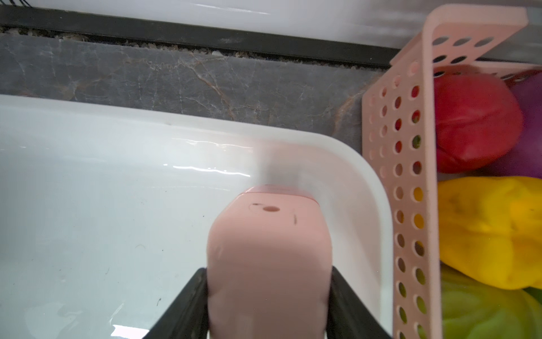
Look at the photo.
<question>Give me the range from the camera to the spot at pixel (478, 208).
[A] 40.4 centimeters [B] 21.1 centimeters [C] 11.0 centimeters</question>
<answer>[C] 11.0 centimeters</answer>
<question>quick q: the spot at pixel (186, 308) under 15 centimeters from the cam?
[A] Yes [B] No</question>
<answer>[A] Yes</answer>
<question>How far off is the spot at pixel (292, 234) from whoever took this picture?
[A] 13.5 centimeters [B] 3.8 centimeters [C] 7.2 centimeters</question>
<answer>[C] 7.2 centimeters</answer>
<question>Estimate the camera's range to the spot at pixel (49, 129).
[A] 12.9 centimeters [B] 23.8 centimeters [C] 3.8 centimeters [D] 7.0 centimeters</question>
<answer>[A] 12.9 centimeters</answer>
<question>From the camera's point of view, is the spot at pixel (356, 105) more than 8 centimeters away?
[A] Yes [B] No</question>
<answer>[A] Yes</answer>
